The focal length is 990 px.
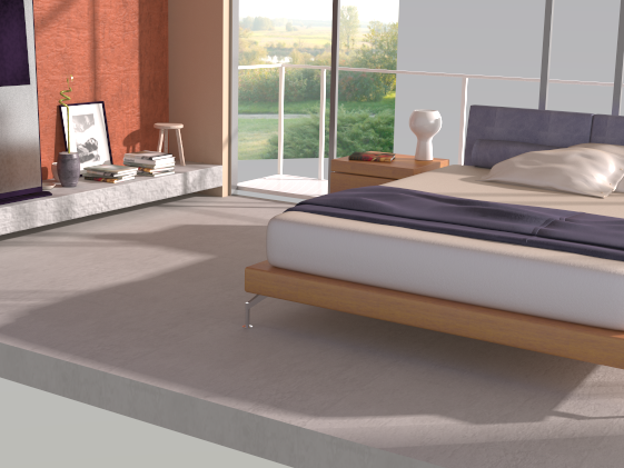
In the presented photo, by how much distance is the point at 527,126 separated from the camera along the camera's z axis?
642cm

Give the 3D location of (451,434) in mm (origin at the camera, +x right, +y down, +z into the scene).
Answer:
(525, 755, 3743)

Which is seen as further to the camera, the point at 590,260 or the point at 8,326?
the point at 8,326

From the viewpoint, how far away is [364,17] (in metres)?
26.1

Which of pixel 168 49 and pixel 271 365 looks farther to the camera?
pixel 168 49

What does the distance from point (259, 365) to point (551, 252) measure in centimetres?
137

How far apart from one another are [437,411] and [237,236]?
320cm

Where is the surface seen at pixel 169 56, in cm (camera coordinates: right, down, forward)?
(-121, -151, 834)

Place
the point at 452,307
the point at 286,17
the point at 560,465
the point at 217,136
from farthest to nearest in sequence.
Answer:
the point at 286,17, the point at 217,136, the point at 452,307, the point at 560,465

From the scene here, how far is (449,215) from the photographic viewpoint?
4788 mm

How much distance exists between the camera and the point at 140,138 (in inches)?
323

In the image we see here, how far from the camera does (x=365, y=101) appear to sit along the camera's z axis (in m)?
26.6

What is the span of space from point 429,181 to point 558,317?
194 cm

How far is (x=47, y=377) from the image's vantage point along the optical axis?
4505 mm

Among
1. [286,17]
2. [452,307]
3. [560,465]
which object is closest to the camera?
[560,465]

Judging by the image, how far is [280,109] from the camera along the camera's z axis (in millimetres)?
8878

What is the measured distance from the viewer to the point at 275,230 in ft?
15.8

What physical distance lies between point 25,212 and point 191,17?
2500 mm

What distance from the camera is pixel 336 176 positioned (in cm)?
671

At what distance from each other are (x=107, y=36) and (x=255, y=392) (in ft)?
14.6

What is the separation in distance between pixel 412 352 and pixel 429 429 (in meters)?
0.86

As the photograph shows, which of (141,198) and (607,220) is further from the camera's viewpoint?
(141,198)

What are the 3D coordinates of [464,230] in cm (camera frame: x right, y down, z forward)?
(69, -2, 448)
